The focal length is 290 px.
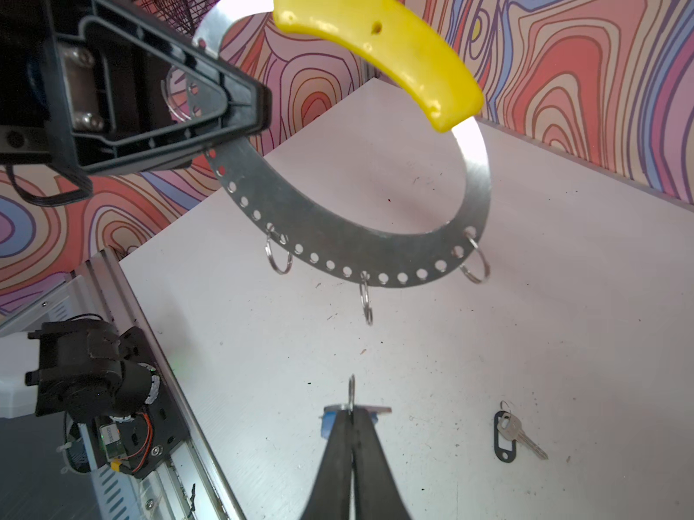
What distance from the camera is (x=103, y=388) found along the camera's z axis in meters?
0.311

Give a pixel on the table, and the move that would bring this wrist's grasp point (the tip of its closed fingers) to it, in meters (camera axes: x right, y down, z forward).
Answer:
[580,315], offset (0.312, 0.019, 0.292)

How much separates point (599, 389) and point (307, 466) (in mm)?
354

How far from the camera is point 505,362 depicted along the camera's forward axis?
0.371 metres

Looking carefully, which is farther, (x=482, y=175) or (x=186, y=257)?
(x=186, y=257)

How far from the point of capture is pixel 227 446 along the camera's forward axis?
36.9 cm

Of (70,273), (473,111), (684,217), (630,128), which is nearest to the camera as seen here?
(473,111)

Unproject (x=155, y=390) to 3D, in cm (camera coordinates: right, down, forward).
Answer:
(-26.3, 16.8, 40.3)

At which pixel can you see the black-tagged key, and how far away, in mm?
(509, 432), 329 mm

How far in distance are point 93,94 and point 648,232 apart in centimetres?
63.7

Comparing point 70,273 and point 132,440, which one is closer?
point 132,440

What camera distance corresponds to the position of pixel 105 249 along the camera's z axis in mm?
576

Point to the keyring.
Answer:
(354,247)

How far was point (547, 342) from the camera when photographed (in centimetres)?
37.5

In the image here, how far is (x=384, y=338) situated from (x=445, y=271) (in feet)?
1.019

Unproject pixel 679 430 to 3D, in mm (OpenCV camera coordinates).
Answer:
(358, 171, 312)

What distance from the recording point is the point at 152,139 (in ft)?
0.393

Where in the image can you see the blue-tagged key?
[327, 423]

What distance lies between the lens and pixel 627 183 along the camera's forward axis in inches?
19.16

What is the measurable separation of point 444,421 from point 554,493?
0.118m

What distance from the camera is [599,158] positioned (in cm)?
52.4
